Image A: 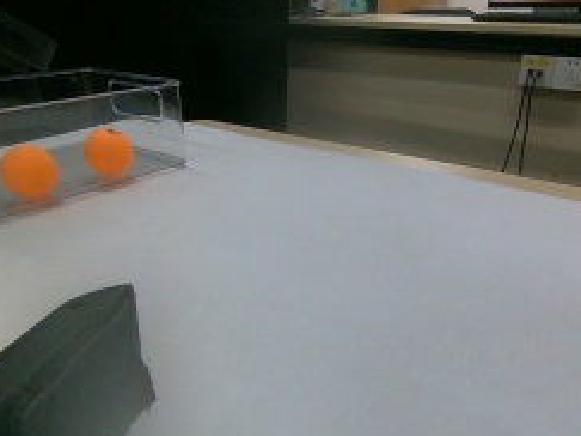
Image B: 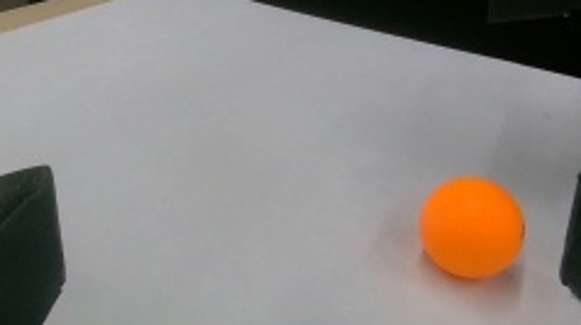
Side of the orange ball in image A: left.
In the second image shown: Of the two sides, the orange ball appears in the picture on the right.
